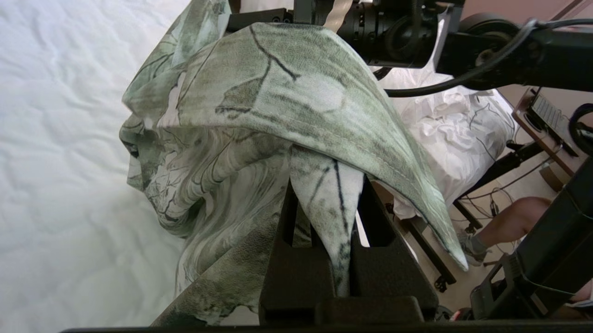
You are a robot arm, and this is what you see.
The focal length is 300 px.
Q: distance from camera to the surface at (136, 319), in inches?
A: 14.4 inches
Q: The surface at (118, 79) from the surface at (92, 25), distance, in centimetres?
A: 14.6 centimetres
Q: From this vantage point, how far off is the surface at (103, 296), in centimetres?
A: 36.1 centimetres
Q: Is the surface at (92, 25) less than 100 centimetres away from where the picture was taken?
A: Yes
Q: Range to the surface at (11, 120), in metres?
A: 0.424 metres
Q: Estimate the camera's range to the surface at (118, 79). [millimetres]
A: 542 millimetres
